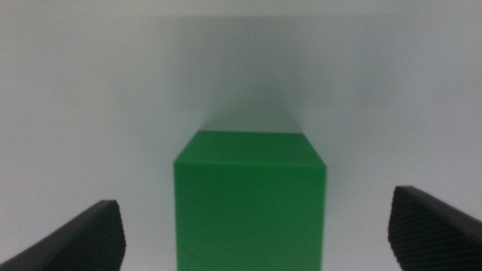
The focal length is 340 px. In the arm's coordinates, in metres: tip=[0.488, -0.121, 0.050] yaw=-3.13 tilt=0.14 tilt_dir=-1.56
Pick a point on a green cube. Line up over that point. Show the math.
Green cube: pixel (251, 197)
Going straight down, the gripper lands at: (251, 214)
Offset right in the picture ≈ 0.000 m
Offset up in the picture ≈ 0.007 m
Picture right, in the arm's axes = (cos(yaw), sin(yaw)) = (cos(-3.13), sin(-3.13)) = (-1.000, -0.012)
Picture up, in the arm's axes = (-sin(yaw), cos(yaw)) = (0.012, -1.000)
Move = offset right · picture right + offset up · picture up = 0.000 · (-1.000, -0.012) + 0.007 · (0.012, -1.000) = (0.000, -0.007) m
New position = tip + move = (0.488, -0.121) + (0.000, -0.007) = (0.488, -0.128) m
Length of the move = √(0.000² + (-0.007)²) = 0.007 m
Lined up before moving (within 0.02 m)? 0.007 < 0.02, so yes
